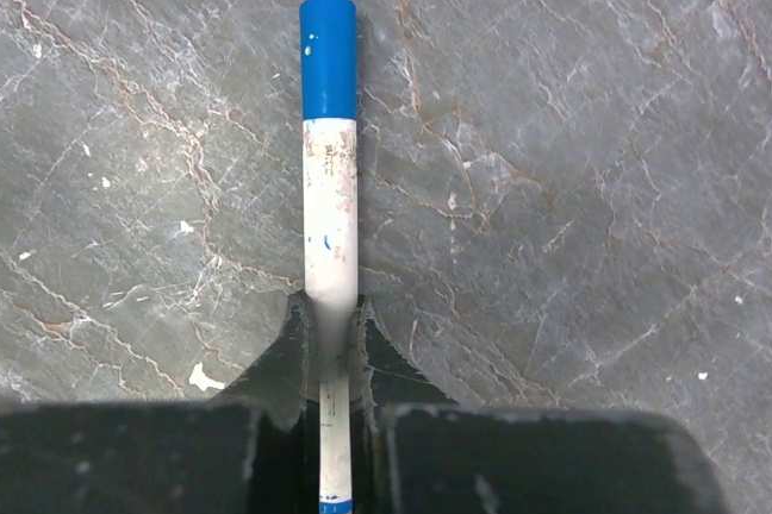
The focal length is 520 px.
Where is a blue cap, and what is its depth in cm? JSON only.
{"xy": [327, 13], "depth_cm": 13.0}
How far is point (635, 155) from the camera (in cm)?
15.1
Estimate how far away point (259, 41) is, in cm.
14.5
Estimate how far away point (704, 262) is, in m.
0.156
